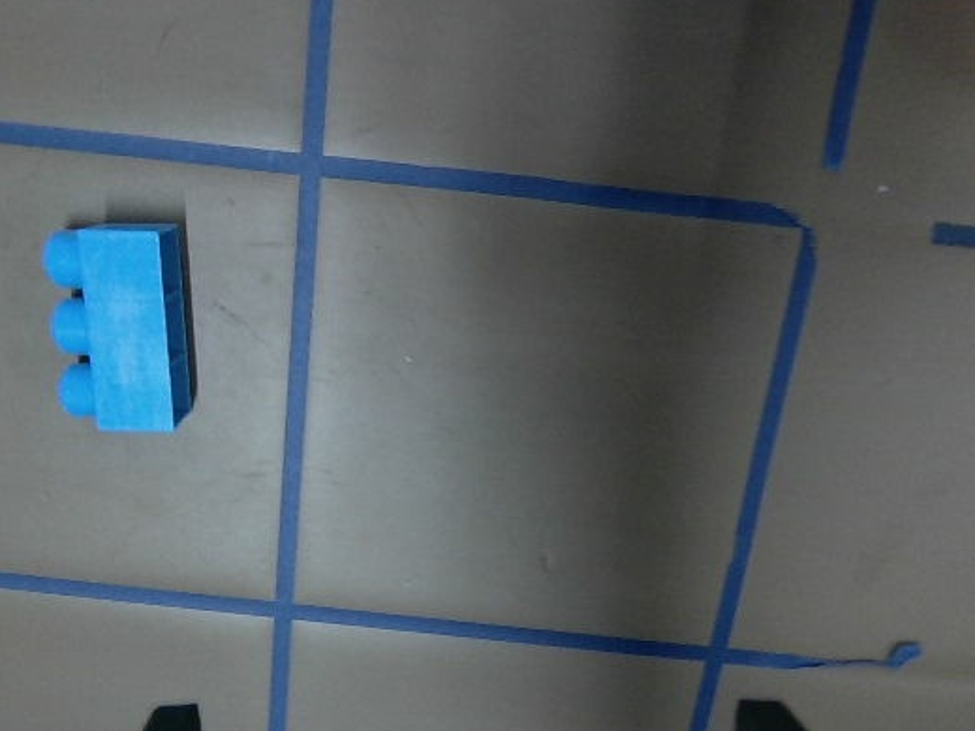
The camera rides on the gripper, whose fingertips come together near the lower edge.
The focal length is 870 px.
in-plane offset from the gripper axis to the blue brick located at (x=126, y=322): left: 14.3 centimeters / up: 6.6 centimeters
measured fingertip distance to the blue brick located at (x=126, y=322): 29.5 centimeters
